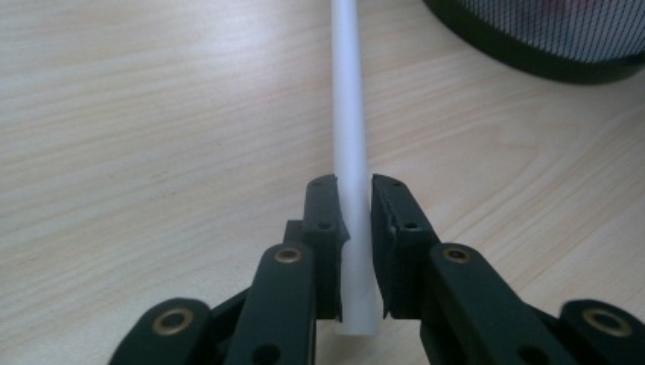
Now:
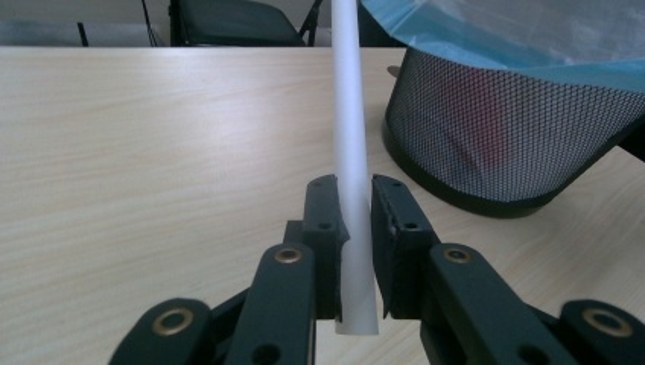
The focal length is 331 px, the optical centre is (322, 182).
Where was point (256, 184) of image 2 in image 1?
[245, 48]
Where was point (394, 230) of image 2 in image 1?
on the gripper
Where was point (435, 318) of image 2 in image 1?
on the gripper
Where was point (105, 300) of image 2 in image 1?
[38, 200]
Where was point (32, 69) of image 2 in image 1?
out of view
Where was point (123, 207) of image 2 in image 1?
[60, 81]
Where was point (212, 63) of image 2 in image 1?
out of view
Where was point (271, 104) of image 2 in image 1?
out of view
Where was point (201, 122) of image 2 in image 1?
out of view
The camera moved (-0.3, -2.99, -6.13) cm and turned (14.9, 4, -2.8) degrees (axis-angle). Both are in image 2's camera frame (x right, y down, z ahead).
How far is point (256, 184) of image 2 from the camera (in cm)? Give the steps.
Match in image 1: (245, 48)
Lens distortion: small
Corrected for the turn = (245, 48) rotated by (-14.9, -4, 2.8) degrees = (231, 135)
Disparity in y = 135 - 184 = -49 px
Pixels from centre = 135 - 182 = -47 px
Depth = (focal length * move down - pixels from centre * move ahead) / disparity = (331 * (-2.99) - (-47) * (-6.13)) / (-49) = (-989.69 - 288.11) / (-49) = -1277.8 / (-49) = 26.1 cm
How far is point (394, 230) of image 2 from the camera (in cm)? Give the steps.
Match in image 1: it moves with the camera, so can't triangulate
Depth: about 8.0 cm
